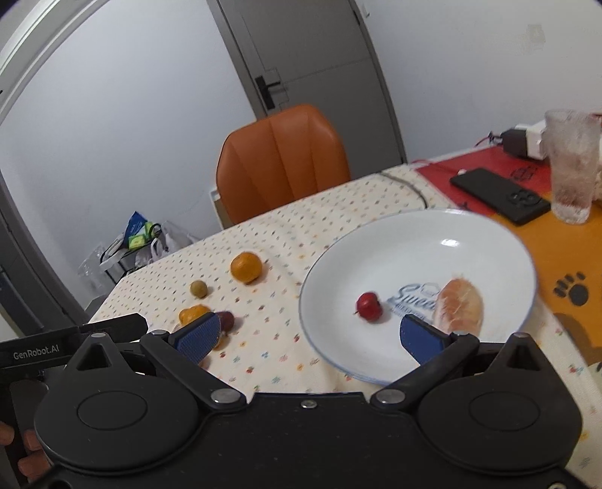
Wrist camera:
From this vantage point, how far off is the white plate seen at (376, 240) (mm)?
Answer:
The camera sees the white plate seen at (376, 240) at a depth of 307 millimetres.
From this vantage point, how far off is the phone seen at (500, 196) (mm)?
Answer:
The camera sees the phone seen at (500, 196) at a depth of 317 millimetres.
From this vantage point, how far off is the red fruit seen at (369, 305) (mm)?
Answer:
The camera sees the red fruit seen at (369, 305) at a depth of 234 millimetres.
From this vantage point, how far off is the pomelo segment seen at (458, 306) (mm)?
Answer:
The camera sees the pomelo segment seen at (458, 306) at a depth of 197 millimetres.
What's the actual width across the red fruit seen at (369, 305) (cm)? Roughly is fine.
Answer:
To grasp the red fruit seen at (369, 305), the gripper must open about 3 centimetres.
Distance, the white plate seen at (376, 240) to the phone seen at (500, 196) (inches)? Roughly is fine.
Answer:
The direct distance between the white plate seen at (376, 240) and the phone seen at (500, 196) works out to 8 inches.
